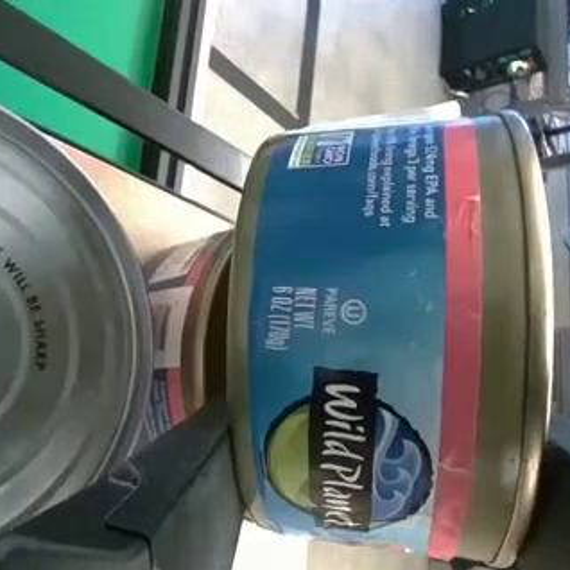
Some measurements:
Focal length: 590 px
the blue-labelled tin actual length: 6.9 cm.
the blue-labelled tin width estimate: 4.6 cm.
